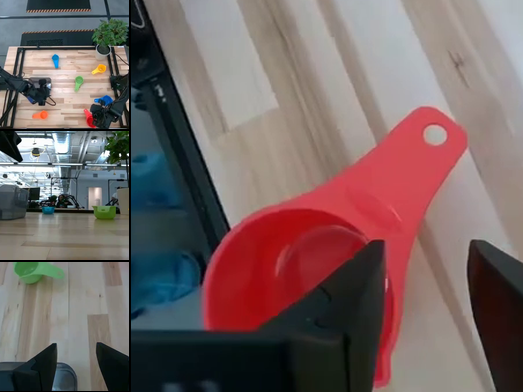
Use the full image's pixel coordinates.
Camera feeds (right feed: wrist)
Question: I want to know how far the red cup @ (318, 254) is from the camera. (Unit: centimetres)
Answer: 20 centimetres, roughly.

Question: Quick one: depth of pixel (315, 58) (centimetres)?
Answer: Estimated at 22 centimetres.

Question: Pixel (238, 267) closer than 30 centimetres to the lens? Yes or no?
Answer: Yes

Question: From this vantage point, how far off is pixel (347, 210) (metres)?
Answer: About 0.15 metres from the camera.

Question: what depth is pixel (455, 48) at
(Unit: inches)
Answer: It's about 7 inches away.

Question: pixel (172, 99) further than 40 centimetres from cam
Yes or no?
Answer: No

